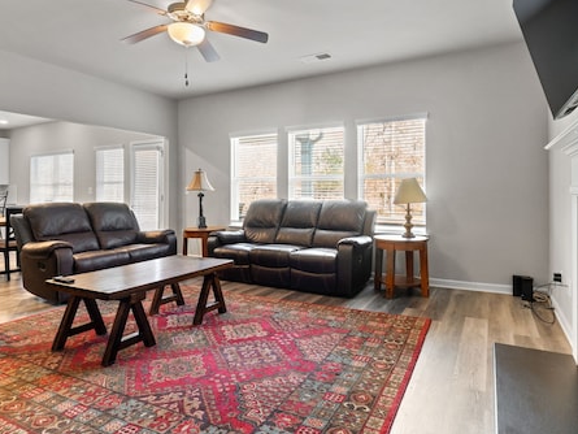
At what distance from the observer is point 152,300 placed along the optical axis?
11.5 feet

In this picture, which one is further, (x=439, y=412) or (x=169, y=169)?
(x=169, y=169)

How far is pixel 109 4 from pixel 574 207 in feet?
12.6

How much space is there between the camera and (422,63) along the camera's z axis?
3.94m

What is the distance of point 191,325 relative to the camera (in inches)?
119

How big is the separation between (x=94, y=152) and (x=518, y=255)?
757 centimetres

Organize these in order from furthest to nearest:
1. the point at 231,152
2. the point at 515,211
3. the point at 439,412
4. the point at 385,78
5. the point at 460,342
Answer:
the point at 231,152 > the point at 385,78 > the point at 515,211 > the point at 460,342 > the point at 439,412

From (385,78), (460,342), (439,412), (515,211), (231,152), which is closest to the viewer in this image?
(439,412)

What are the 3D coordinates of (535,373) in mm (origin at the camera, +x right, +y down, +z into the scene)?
(1416, 892, 1936)

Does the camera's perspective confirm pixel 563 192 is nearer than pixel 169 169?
Yes

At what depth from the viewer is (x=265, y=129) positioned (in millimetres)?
5195

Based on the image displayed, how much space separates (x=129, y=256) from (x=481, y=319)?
3.70 metres

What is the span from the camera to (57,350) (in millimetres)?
2623

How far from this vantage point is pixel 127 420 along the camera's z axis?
1.81m

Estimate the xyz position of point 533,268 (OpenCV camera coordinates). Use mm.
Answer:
(2571, 536, 3485)

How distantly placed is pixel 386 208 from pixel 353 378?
2.66 metres

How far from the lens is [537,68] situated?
1.93m

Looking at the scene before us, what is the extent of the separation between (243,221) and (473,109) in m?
3.37

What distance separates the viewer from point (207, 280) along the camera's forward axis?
3107 millimetres

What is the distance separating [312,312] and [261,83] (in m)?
3.47

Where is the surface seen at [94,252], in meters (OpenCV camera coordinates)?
(-2.14, 0.38, 4.16)

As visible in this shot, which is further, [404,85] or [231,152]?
[231,152]

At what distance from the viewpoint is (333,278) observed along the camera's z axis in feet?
12.0
